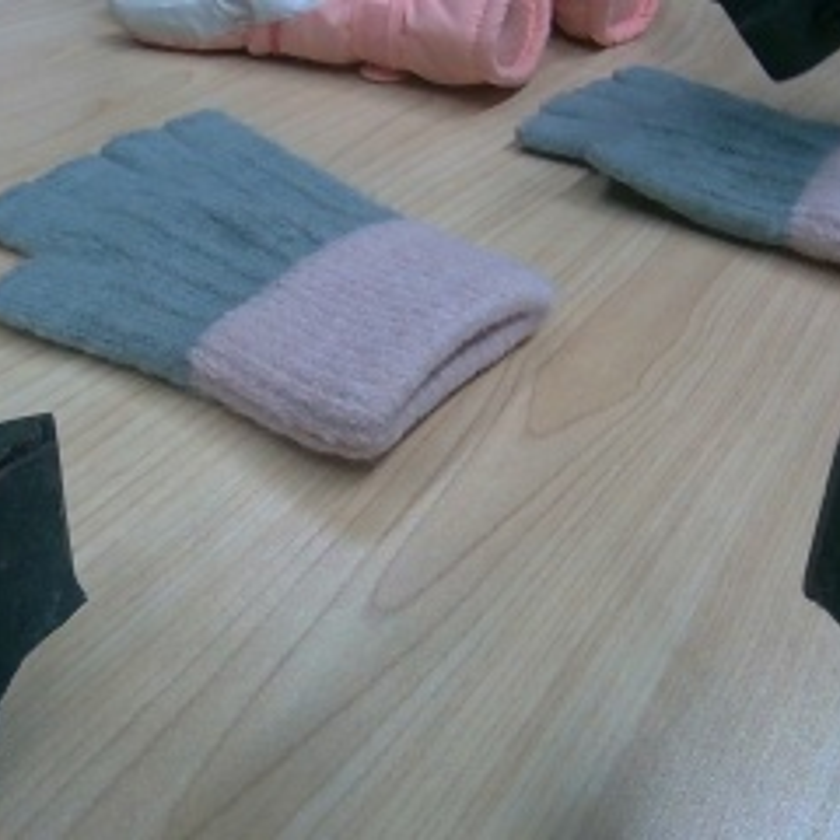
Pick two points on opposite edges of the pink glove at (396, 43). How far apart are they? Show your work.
Physical size ≈ 17.2 cm
Endpoints: (152, 43), (544, 43)
Apparent size = 544 − 152 = 392 px
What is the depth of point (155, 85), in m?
0.314
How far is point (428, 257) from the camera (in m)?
0.194
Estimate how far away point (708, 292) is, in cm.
21.8
